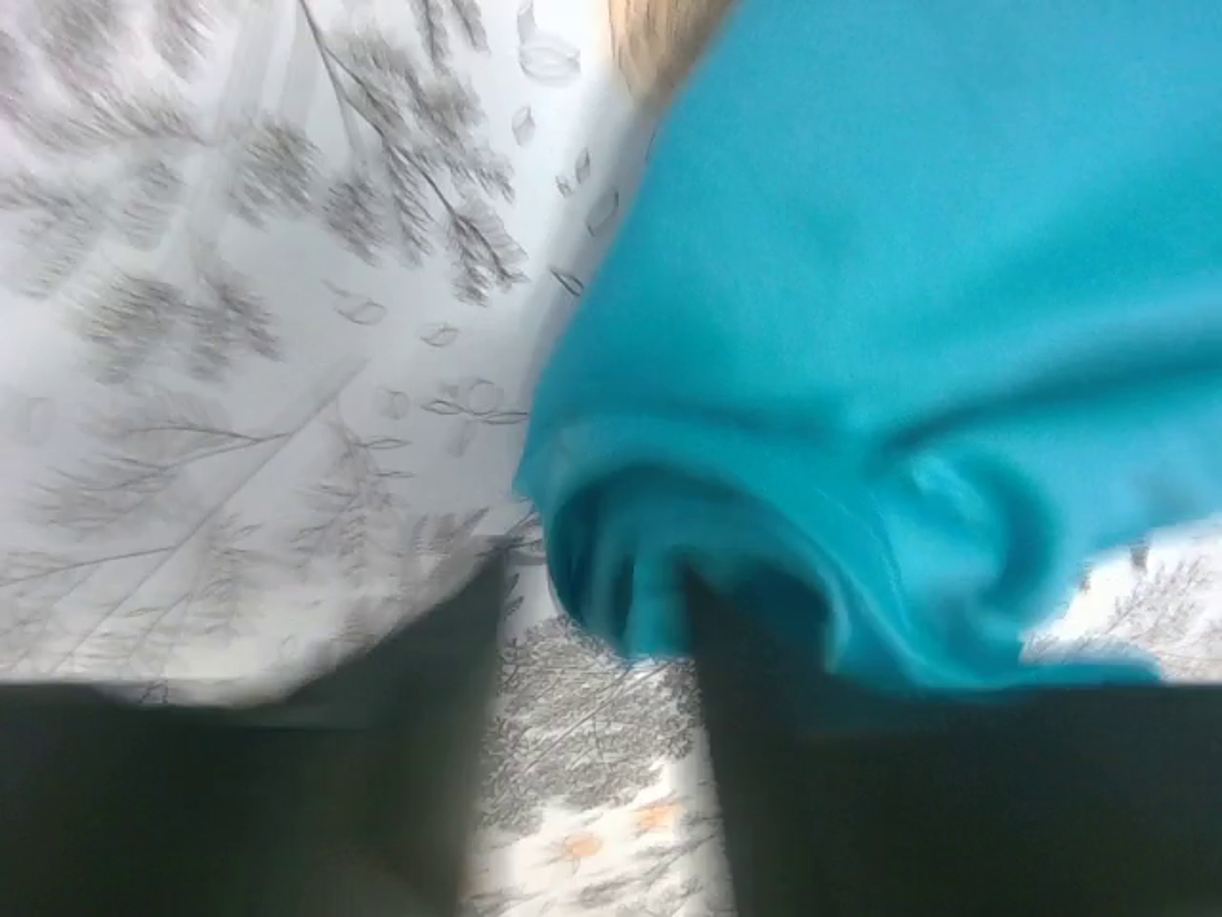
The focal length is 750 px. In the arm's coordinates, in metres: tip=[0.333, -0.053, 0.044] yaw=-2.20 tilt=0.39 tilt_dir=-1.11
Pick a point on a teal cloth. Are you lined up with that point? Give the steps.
Teal cloth: at (884, 363)
Going straight down, the gripper lands at: (581, 528)
Gap right in the picture ≈ 0.071 m
Gap up in the picture ≈ 0.027 m
Picture right, in the arm's axes = (cos(yaw), sin(yaw)) = (cos(-2.20), sin(-2.20)) = (-0.589, -0.808)
Picture up, in the arm's axes = (-sin(yaw), cos(yaw)) = (0.808, -0.589)
Move = gap right * picture right + gap up * picture up = 0.071 * (-0.589, -0.808) + 0.027 * (0.808, -0.589) = (-0.020, -0.073) m
Goal = tip + move = (0.333, -0.053) + (-0.020, -0.073) = (0.313, -0.126) m
Length of the move = sqrt((-0.020)^2 + (-0.073)^2) = 0.076 m
Lined up (within 0.02 m)? 0.076 >= 0.02, so no
